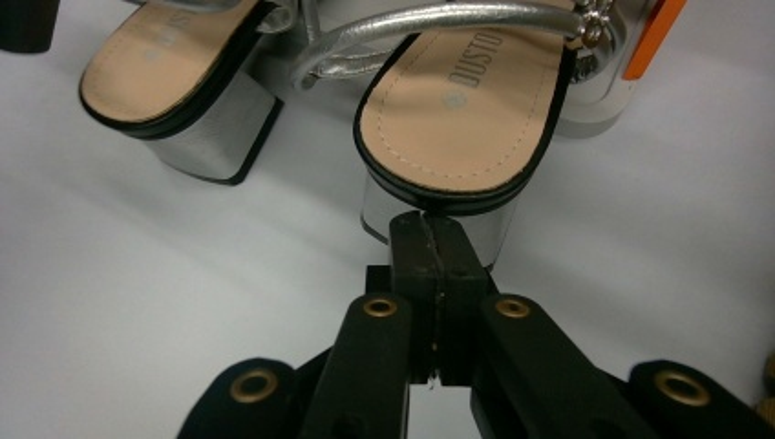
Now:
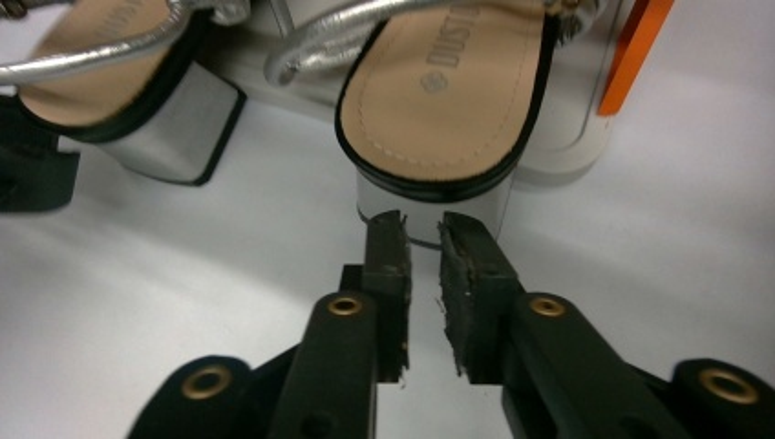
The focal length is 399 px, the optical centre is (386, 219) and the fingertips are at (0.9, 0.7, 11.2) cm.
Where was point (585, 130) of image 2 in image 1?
[611, 89]
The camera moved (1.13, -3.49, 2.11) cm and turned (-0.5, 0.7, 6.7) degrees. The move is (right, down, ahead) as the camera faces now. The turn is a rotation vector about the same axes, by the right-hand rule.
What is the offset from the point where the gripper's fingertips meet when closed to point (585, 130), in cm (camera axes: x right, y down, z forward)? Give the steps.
Same point in image 1: (611, 89)
Lens distortion: small
With the camera's turn undone = (611, 89) rotated by (0.5, -0.7, -6.7) degrees = (589, 61)
Parallax in y = 61 - 130 = -69 px
Pixels from centre = 61 - 219 = -158 px
Depth = (focal length · move down - pixels from centre · move ahead) / parallax = (399 · (-3.49) - (-158) · 2.11) / (-69) = (-1392.51 - (-333.38)) / (-69) = -1059.13 / (-69) = 15.3 cm
Right of the camera = (x - centre x) · depth / focal length = (585 - 386) · 15.3 / 399 = 7.6 cm
Down from the camera = (y - centre y) · depth / focal length = (130 - 219) · 15.3 / 399 = -3.4 cm
From the fingertips = (right, down, depth) - fingertips = (7.6, -3.4, 15.3) - (0.9, 0.7, 11.2) = (6.7, -4.1, 4.1) cm
Between the fingers? no
